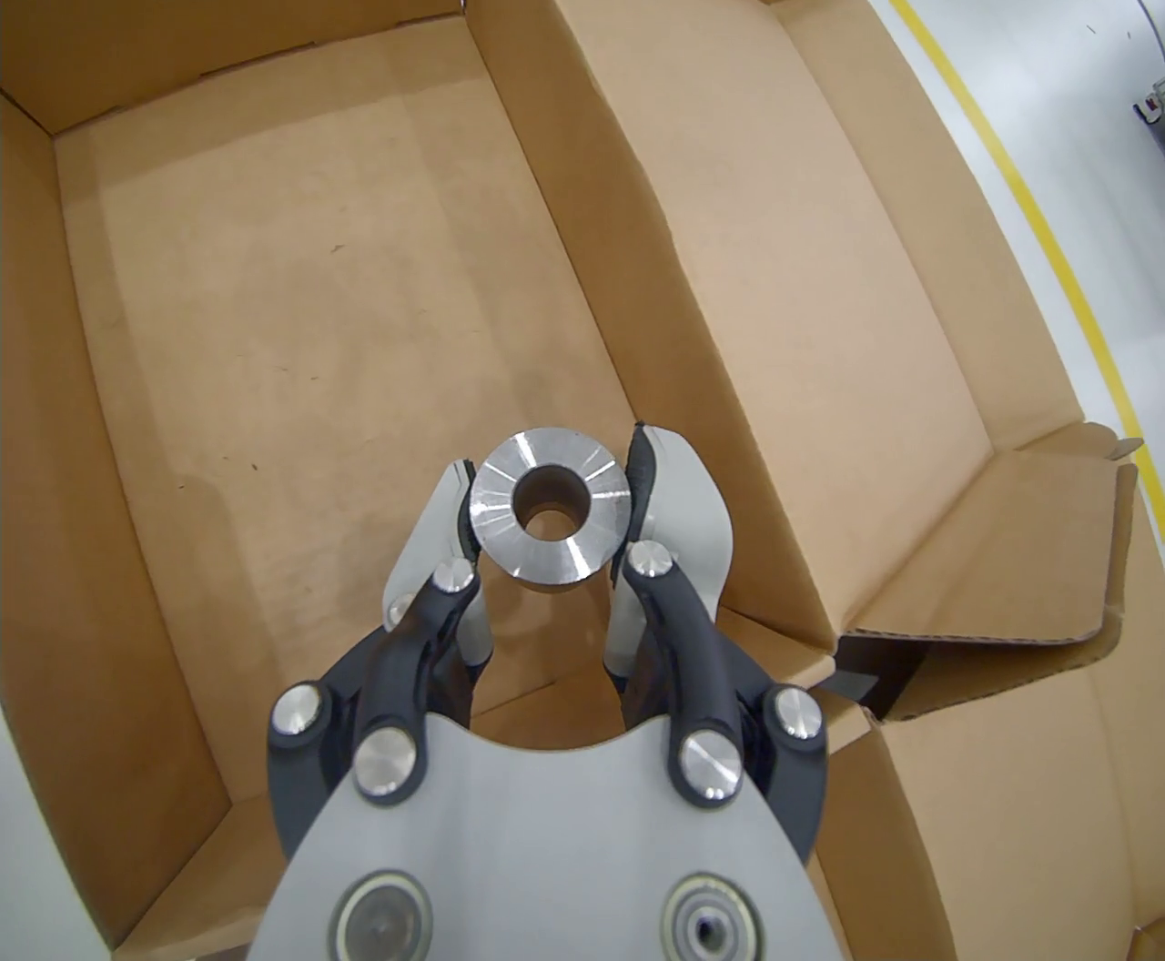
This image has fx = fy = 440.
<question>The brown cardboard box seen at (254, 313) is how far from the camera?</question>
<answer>roughly 17.3 cm</answer>
